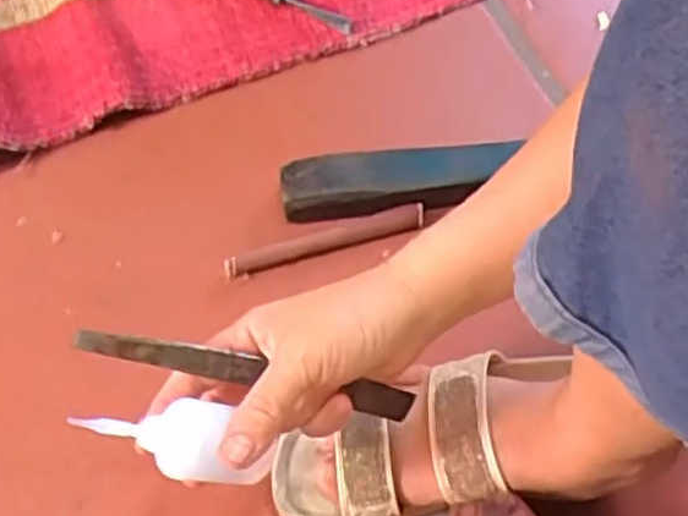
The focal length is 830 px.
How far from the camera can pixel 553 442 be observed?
0.428 m

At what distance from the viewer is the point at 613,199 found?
22.6 centimetres

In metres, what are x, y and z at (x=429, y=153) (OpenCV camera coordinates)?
(0.062, -0.076, 0.600)

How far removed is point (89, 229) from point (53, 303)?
0.060 meters

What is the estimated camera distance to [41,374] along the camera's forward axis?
1.801ft

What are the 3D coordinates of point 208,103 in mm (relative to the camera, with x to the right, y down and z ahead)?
(-106, -121, 646)

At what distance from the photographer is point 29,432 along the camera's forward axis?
1.741 feet

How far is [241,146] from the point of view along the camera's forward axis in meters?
0.641

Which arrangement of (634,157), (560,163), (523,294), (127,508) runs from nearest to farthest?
(634,157) → (523,294) → (560,163) → (127,508)

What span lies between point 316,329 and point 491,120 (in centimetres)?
36.6

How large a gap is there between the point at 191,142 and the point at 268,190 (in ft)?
0.227

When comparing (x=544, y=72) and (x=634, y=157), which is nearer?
(x=634, y=157)

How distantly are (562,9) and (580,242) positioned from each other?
51.0 cm

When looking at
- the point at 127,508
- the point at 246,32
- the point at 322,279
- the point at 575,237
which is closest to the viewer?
the point at 575,237

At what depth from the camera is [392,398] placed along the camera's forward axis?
0.435m

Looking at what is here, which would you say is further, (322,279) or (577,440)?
(322,279)

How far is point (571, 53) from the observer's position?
69.3cm

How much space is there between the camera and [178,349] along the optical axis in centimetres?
39.1

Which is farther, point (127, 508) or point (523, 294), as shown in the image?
point (127, 508)

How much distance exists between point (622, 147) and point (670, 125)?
0.030 m

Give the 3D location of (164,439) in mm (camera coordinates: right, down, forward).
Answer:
(-79, 80, 369)

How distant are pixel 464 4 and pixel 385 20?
0.235 feet

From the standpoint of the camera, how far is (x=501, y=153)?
0.603 meters
